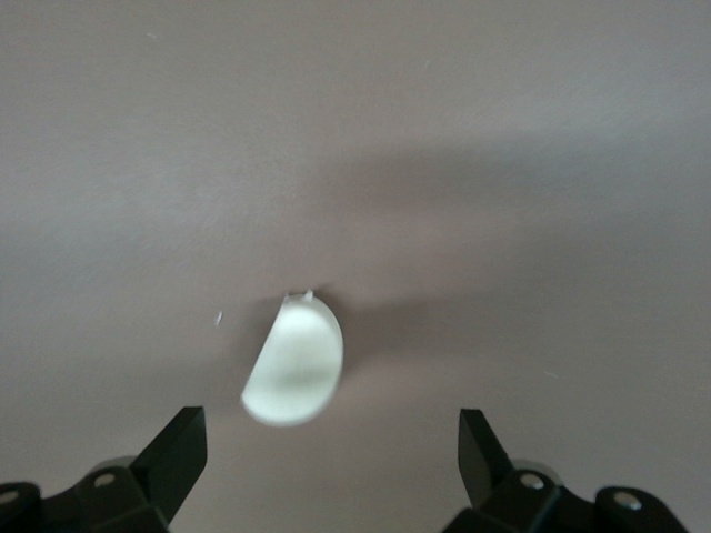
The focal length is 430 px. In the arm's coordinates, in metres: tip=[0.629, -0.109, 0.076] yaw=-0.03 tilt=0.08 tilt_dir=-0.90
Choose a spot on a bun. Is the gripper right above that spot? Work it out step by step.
Bun: pixel (294, 366)
Spot straight below the gripper: (332, 377)
Gap right in the picture ≈ -0.019 m
Gap up in the picture ≈ 0.006 m
Picture right, in the arm's axes = (cos(yaw), sin(yaw)) = (cos(-0.03), sin(-0.03)) = (1.000, -0.030)
Picture up, in the arm's axes = (-sin(yaw), cos(yaw)) = (0.030, 1.000)
Move = gap right * picture right + gap up * picture up = -0.019 * (1.000, -0.030) + 0.006 * (0.030, 1.000) = (-0.019, 0.007) m
New position = tip + move = (0.629, -0.109) + (-0.019, 0.007) = (0.610, -0.102) m
Distance to move = sqrt((-0.019)^2 + 0.007^2) = 0.02025 m
Lined up (within 0.02 m)? 0.02025 >= 0.02, so no
